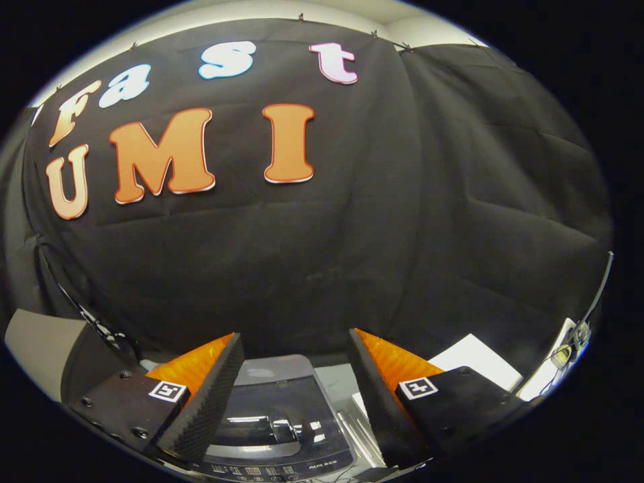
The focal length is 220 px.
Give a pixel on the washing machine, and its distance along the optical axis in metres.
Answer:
(280, 409), 0.312 metres

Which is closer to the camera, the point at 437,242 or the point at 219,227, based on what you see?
the point at 219,227

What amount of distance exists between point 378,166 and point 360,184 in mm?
118

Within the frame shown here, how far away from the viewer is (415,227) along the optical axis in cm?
93.0

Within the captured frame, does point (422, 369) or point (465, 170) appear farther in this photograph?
point (465, 170)

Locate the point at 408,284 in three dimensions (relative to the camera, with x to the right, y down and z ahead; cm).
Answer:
(42.5, 22.9, 99.0)

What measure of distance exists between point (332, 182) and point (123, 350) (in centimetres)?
151.8

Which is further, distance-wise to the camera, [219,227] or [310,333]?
[310,333]

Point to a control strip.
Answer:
[270,468]

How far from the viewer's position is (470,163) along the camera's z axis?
0.69 metres

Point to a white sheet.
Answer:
[475,359]

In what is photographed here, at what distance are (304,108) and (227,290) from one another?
85.3 centimetres

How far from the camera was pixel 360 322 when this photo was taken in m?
1.05

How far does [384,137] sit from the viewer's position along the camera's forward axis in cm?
76.8

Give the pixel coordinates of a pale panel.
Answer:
(35, 342)

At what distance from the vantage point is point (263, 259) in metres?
0.80

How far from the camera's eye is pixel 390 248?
929 millimetres

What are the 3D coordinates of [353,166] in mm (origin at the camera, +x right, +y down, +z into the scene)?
(123, -322, 782)

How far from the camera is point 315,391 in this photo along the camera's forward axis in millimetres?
353

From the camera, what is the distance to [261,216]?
0.75m

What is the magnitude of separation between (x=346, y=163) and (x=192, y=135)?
0.56 m
